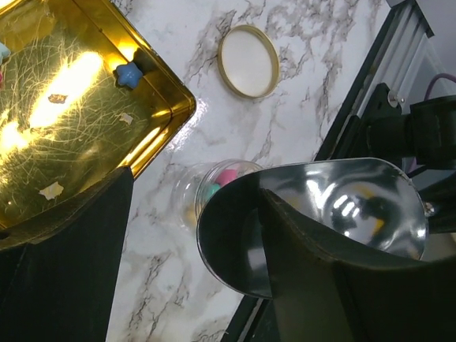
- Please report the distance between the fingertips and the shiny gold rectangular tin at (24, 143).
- 0.164 m.
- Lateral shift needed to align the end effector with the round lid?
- 0.056 m to the right, roughly.
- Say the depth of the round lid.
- Approximately 0.363 m.
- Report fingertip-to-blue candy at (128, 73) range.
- Estimated at 0.165 m.
